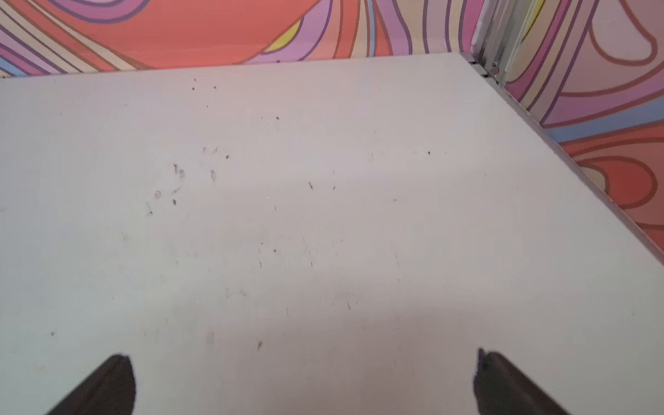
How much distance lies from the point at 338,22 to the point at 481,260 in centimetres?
28.1

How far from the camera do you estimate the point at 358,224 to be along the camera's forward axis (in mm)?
249

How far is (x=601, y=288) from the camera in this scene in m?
0.233

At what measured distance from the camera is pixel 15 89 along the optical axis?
1.050 ft

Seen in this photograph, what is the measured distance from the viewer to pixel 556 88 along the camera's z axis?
36.5 centimetres

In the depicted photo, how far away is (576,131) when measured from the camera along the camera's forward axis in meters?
0.351

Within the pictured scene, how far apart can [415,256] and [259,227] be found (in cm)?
10.0

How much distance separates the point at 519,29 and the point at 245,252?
363 millimetres

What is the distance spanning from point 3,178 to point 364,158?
0.273 meters

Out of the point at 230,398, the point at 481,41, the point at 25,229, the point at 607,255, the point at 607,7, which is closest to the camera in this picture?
the point at 230,398

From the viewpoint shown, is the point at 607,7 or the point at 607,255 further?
the point at 607,7

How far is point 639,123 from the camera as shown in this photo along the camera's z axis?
0.303 metres

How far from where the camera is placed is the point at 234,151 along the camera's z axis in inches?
11.33

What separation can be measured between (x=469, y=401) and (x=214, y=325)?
129 mm

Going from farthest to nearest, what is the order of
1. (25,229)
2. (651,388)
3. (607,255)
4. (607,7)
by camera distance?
(607,7) → (607,255) → (25,229) → (651,388)

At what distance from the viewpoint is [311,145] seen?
0.299 metres

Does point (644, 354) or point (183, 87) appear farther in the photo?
point (183, 87)

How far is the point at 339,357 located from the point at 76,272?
159 millimetres

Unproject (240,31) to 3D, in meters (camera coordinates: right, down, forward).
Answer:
(-0.104, -0.184, 0.383)

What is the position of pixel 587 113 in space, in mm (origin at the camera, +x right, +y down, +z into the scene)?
(226, -81, 341)

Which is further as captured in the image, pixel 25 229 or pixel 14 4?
pixel 14 4

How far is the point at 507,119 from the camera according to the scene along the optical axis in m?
0.343

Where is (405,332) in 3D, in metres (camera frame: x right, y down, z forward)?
(0.037, 0.060, 0.205)
